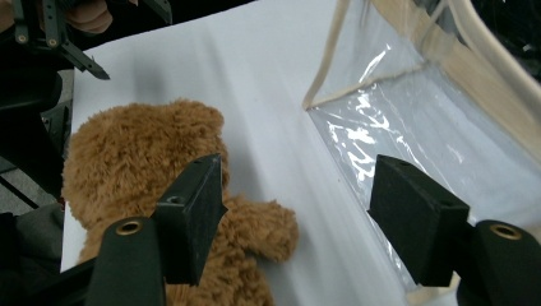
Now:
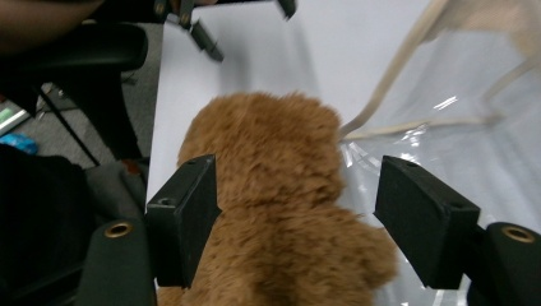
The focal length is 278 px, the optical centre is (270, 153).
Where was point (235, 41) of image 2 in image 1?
[146, 66]
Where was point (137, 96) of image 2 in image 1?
hidden
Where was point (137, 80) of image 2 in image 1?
hidden
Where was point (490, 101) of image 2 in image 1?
[377, 76]
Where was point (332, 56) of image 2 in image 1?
[236, 63]
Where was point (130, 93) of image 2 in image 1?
hidden
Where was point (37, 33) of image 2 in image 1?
out of view
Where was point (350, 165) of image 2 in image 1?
[257, 156]
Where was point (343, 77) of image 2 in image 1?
[248, 79]
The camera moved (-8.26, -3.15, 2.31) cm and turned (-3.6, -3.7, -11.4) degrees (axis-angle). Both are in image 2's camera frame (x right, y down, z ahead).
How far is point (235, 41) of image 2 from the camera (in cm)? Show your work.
Match in image 1: (146, 66)
Lens distortion: small
Without the rotation = (146, 66) rotated by (3.6, 3.7, 11.4) degrees = (185, 28)
Shift in x = 185 - 235 = -50 px
Pixels from centre = 185 - 270 = -85 px
Depth = (focal length * move right - pixels from centre * move ahead) / shift = (278 * (-8.26) - (-85) * 2.31) / (-50) = (-2296.28 - (-196.35)) / (-50) = -2099.93 / (-50) = 42.0 cm
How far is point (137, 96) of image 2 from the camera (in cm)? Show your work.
Match in image 1: hidden, so can't triangulate
Estimated depth: about 129.5 cm
